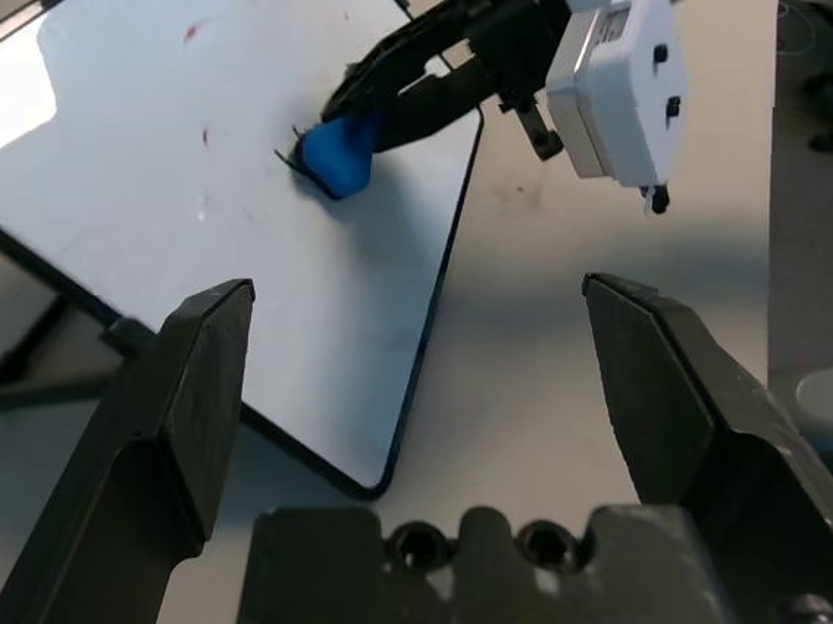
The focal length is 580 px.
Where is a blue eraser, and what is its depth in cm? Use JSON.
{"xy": [335, 150], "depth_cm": 25.4}
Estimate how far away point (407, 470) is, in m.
0.23
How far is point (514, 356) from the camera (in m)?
0.28
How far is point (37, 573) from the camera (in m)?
0.06
